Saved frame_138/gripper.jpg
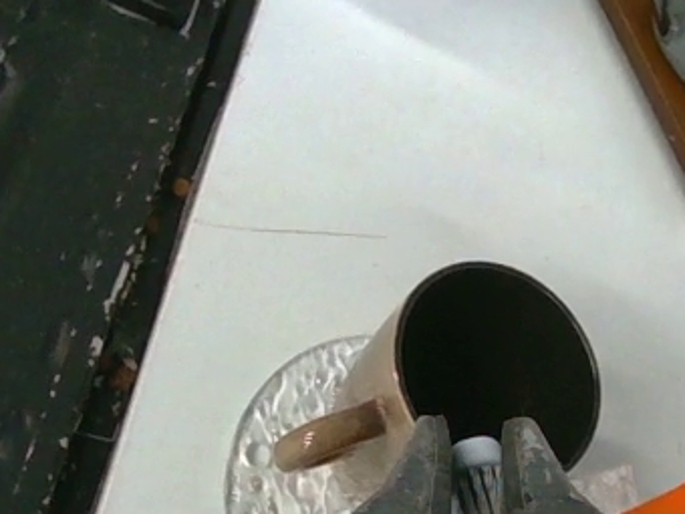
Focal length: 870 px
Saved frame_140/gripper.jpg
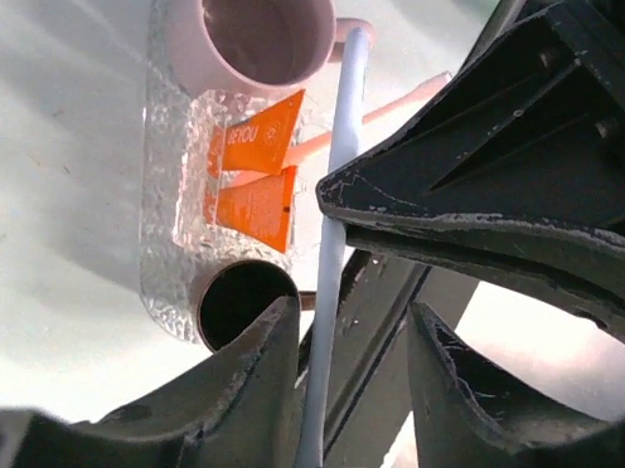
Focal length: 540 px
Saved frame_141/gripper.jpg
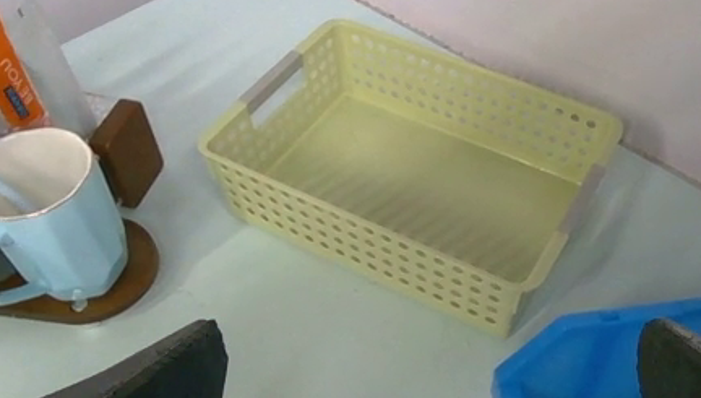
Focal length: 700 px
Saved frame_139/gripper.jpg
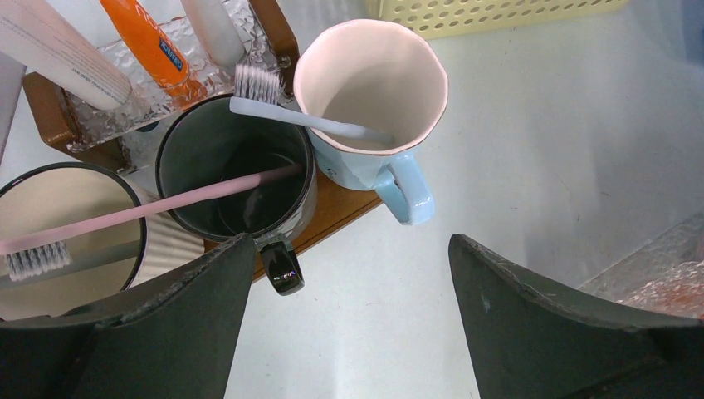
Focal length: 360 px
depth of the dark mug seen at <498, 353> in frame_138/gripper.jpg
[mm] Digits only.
274

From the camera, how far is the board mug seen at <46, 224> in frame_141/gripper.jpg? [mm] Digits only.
466

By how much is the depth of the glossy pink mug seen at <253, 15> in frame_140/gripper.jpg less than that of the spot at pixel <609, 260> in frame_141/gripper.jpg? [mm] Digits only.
164

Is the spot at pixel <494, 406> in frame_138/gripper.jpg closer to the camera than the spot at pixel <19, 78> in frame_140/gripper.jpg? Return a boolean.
true

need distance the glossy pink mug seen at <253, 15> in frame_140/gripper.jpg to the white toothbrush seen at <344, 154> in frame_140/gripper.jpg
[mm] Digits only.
280

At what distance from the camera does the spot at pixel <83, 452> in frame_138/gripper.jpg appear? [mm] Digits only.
277

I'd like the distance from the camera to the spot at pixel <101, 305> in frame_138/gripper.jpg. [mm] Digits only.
298

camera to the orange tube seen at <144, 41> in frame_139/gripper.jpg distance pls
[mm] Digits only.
226

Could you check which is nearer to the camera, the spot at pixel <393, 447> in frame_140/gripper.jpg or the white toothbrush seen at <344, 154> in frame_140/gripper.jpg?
white toothbrush seen at <344, 154> in frame_140/gripper.jpg

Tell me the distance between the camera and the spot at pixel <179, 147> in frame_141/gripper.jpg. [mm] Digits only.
693

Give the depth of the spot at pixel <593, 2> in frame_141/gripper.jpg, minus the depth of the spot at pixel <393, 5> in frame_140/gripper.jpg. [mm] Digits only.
162

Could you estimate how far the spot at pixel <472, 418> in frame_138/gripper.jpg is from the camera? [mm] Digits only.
290

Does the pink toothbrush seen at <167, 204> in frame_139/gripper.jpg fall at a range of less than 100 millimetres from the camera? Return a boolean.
false

